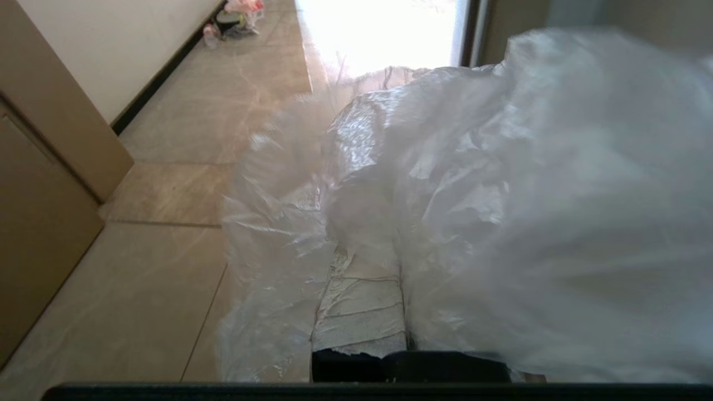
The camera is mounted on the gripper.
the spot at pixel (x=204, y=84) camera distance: 151 centimeters
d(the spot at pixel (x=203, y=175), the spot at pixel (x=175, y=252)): 29 centimeters
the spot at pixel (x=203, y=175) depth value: 114 centimeters
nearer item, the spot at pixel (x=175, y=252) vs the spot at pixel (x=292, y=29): the spot at pixel (x=175, y=252)
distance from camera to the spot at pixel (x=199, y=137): 127 centimeters
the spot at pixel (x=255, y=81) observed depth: 150 centimeters
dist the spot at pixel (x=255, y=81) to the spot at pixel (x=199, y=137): 39 centimeters
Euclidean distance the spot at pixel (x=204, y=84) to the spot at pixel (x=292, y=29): 58 centimeters
